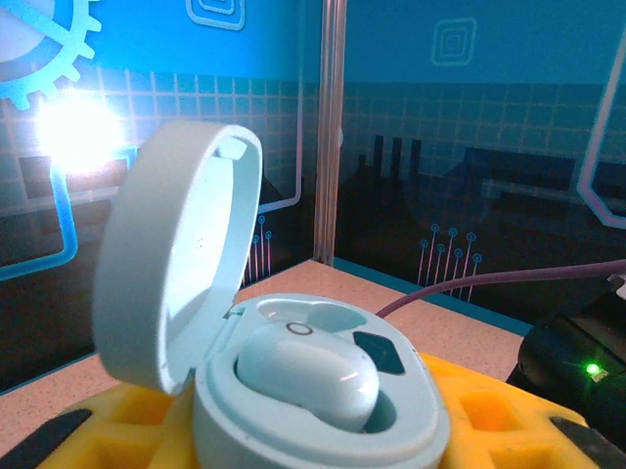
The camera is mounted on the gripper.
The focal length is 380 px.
How long is the earbud from one end to the other?
A. 4 centimeters
B. 2 centimeters
=> B. 2 centimeters
Let me know the depth of the earbud.
A. 5 centimeters
B. 2 centimeters
C. 4 centimeters
D. 8 centimeters
=> A. 5 centimeters
Camera-to-lid range?
A. 26 centimeters
B. 5 centimeters
C. 8 centimeters
D. 14 centimeters
=> B. 5 centimeters
